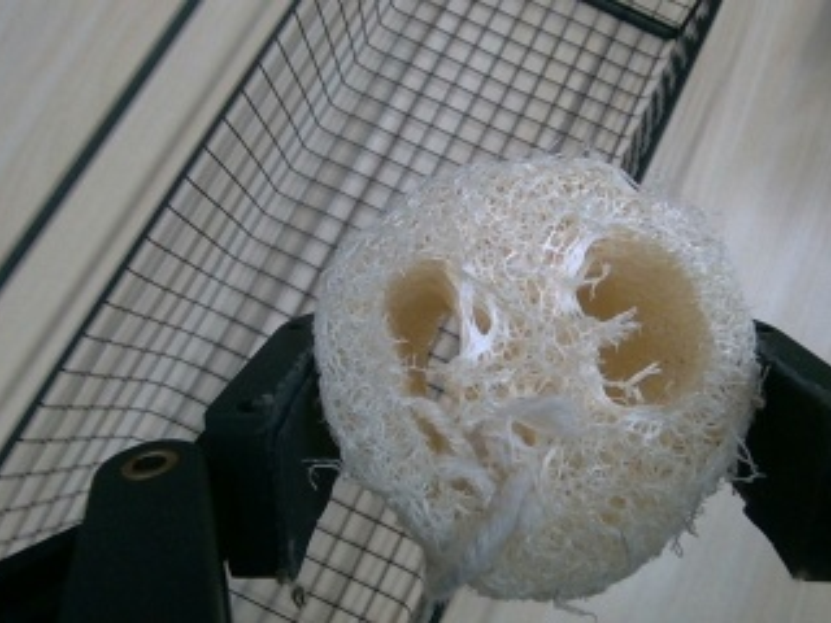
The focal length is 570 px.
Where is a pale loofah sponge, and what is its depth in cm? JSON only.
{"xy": [546, 468], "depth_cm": 6.0}
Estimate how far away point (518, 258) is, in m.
0.067
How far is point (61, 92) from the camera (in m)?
0.282
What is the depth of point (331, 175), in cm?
28.1
